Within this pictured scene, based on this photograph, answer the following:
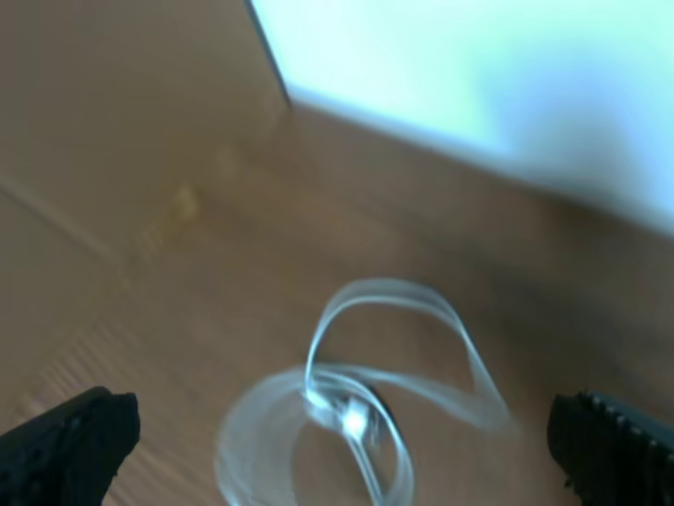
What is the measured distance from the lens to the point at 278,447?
0.30m

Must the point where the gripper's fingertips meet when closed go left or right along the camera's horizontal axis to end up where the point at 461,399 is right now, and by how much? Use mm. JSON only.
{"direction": "right", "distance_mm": 77}

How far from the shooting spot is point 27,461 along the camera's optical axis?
0.07 metres

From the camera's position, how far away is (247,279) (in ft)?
1.19

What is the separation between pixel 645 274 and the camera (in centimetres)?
29.7

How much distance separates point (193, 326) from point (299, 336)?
0.285 ft

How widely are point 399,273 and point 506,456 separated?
13.8 cm

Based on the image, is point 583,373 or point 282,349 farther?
point 282,349

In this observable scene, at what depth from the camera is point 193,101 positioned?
1.188ft

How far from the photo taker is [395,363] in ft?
1.00

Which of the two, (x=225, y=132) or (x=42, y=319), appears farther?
(x=225, y=132)

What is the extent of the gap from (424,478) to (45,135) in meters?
0.31

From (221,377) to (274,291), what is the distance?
0.240 feet

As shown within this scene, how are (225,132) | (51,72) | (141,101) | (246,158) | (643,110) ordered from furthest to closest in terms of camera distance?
1. (246,158)
2. (225,132)
3. (141,101)
4. (51,72)
5. (643,110)

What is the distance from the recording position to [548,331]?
0.29 meters

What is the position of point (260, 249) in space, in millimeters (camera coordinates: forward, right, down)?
(375, -62, -3)

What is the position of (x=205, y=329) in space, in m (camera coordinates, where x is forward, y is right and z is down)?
(0.350, -0.100, 0.058)

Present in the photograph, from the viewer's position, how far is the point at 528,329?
298mm

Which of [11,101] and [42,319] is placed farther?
[42,319]

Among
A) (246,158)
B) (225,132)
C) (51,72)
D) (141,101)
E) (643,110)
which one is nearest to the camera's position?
(643,110)

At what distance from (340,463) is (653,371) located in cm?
19.8

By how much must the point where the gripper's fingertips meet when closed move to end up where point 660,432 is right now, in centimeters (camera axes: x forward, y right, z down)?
(-2.3, 5.2, -0.5)

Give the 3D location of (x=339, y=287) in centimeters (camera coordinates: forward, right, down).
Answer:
(34.3, 0.2, 2.6)

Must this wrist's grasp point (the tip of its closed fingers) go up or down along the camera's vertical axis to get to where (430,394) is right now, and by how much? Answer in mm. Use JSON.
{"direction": "down", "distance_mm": 57}

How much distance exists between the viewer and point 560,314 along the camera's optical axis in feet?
0.98

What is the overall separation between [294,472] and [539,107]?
0.28 m

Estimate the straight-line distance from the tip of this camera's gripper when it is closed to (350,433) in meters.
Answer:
0.21
